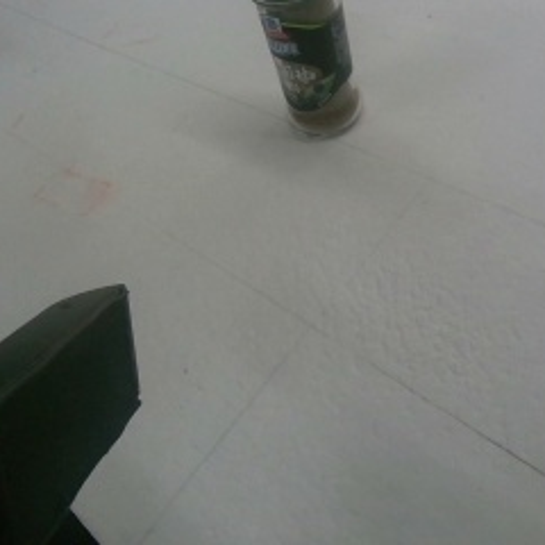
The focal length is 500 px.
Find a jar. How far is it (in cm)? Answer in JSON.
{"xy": [312, 62], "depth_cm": 22.4}
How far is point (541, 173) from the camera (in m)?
0.226
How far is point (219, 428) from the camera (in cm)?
18.9
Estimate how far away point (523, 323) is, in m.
0.189
